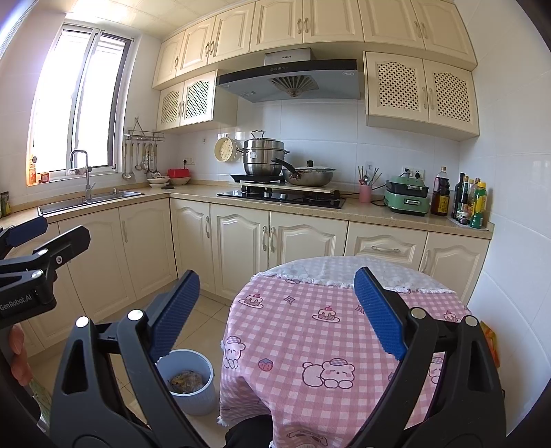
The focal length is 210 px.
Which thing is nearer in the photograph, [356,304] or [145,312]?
[145,312]

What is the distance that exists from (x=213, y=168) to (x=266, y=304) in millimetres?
1731

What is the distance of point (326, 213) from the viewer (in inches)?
39.81

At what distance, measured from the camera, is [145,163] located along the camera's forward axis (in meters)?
1.726

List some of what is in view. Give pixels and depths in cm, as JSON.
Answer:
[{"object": "bin", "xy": [187, 381], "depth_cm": 64.6}, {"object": "round table", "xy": [310, 331], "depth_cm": 34.5}]

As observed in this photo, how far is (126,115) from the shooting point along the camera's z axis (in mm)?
1413

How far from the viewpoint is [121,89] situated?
1323mm

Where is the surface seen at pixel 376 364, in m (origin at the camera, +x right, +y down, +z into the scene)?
(0.160, 0.243, 0.248)

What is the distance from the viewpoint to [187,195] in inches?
53.25

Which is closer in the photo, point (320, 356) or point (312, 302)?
point (320, 356)

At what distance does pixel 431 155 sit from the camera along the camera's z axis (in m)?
1.194

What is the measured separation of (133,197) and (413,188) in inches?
64.53

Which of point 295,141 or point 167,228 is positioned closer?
point 167,228

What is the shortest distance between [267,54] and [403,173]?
1245mm

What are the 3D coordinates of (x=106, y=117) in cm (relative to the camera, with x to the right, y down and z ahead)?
(-153.2, -85.4, 130.2)

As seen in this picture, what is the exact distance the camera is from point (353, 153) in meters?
1.423

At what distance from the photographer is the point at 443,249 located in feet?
2.629

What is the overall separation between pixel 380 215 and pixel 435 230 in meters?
0.298
